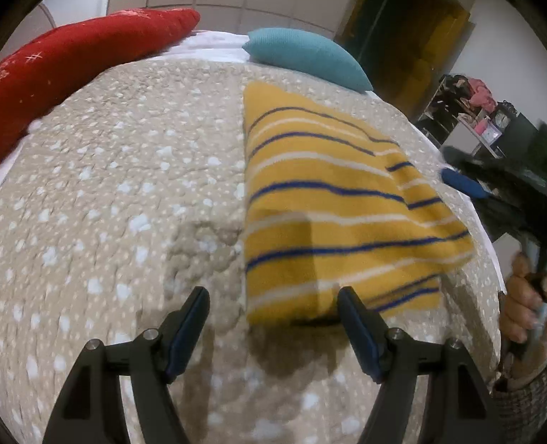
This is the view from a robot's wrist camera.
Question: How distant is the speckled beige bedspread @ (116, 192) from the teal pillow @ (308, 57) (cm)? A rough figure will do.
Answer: ~63 centimeters

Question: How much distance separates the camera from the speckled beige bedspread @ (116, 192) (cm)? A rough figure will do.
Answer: ~16 centimeters

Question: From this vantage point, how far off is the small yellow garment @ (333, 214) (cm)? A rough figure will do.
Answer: ~14 centimeters

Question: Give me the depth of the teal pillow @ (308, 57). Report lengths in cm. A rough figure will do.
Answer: ~51 centimeters

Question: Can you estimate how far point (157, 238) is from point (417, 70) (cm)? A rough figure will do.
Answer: ~300 centimeters

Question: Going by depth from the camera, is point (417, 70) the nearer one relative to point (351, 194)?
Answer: no

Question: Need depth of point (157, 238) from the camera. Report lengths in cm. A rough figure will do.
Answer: ~15 centimeters

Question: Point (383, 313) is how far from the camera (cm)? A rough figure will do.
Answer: ~14 centimeters

